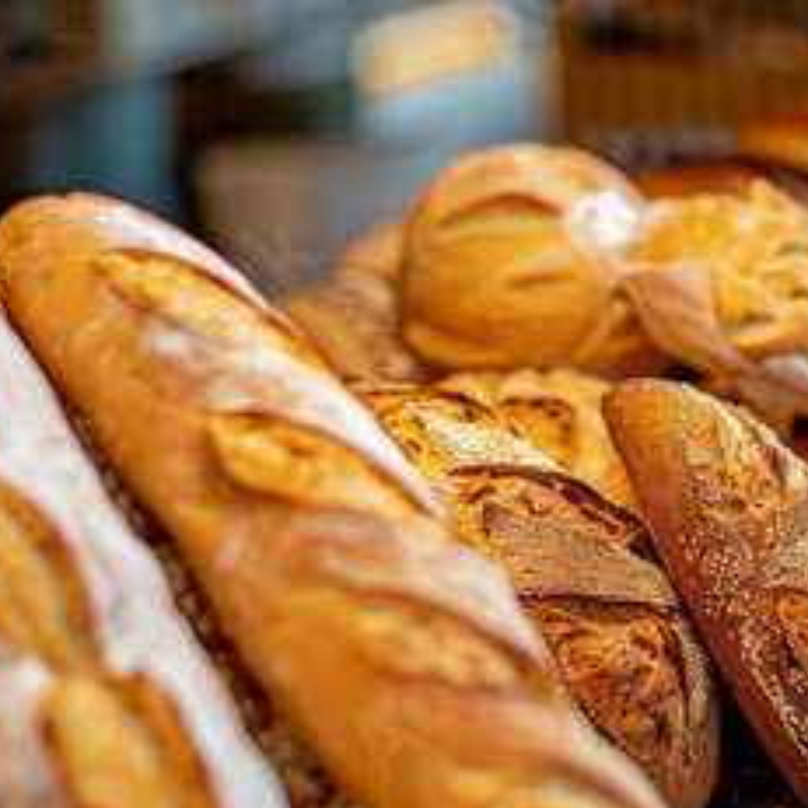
How far would I have to move to get from the round bread loaf at pixel (515, 267) to the surface at (22, 582) in a straight line in inches?
About 18.0 in

How far would I have to move to get from the surface at (306, 438) to the surface at (313, 641) in a straight line in inches?
About 3.3 in

What's the camera depth reading for the round bread loaf at pixel (515, 267) in inches?
About 47.5 in

